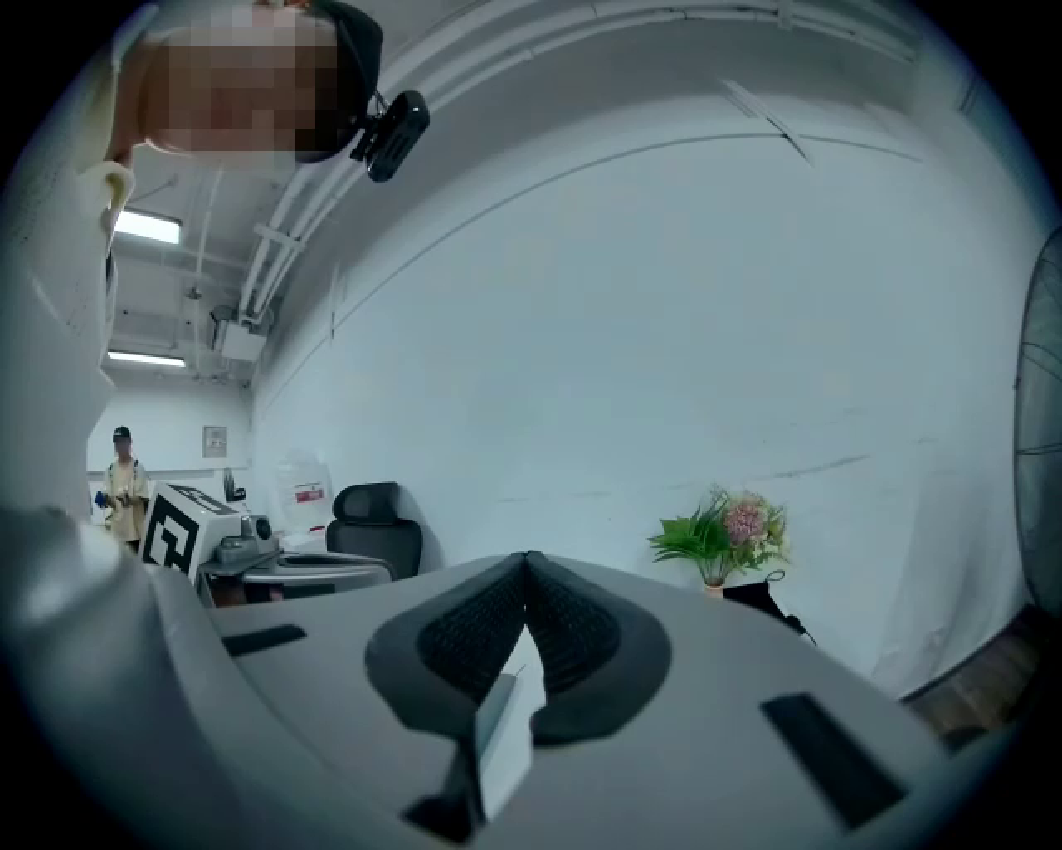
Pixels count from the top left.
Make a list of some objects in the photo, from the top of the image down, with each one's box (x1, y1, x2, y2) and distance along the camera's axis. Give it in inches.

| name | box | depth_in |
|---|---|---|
| black office chair | [325, 481, 423, 581] | 34.1 |
| green plant with pink flowers | [649, 486, 788, 586] | 13.5 |

